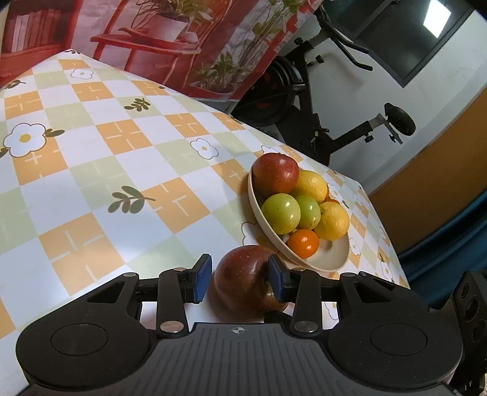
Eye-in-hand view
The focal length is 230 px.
Q: I'm wondering how far the dark red apple at [274, 171] is from the exercise bike at [268, 103]. Measure in millimeters.
A: about 1184mm
Q: How far away from the viewer does the dark red apple at [274, 171] sit, in millimeters?
A: about 270mm
Q: Hey, how wide's the green apple at [281, 212], in millimeters?
A: about 42mm
Q: Identify the one closer to the camera: the exercise bike or the green apple at [281, 212].
A: the green apple
